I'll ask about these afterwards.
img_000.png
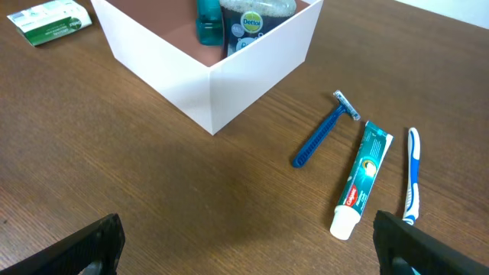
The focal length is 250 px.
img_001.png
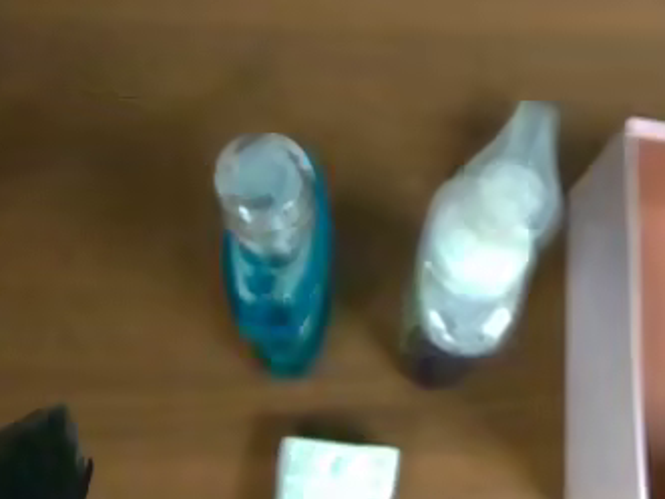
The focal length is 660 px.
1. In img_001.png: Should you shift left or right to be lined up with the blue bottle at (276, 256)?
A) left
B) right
A
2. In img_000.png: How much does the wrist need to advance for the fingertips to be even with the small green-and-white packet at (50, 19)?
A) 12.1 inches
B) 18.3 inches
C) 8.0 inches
A
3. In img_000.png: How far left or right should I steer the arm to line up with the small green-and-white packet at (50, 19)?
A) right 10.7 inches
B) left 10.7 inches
B
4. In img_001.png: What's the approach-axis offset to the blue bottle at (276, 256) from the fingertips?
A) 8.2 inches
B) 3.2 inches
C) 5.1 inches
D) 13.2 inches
C
